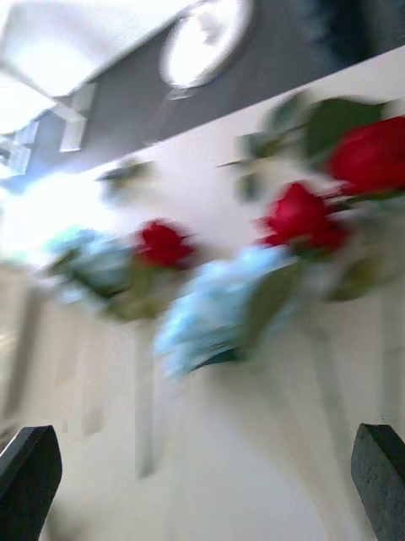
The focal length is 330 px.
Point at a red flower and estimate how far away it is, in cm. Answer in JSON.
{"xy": [156, 243], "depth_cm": 43.5}
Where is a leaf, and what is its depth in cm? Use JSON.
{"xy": [272, 293], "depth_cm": 32.0}
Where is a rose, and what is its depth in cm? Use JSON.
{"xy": [379, 156], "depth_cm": 27.4}
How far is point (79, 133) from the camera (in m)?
2.609
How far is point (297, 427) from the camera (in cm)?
33.1
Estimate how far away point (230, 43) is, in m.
1.602
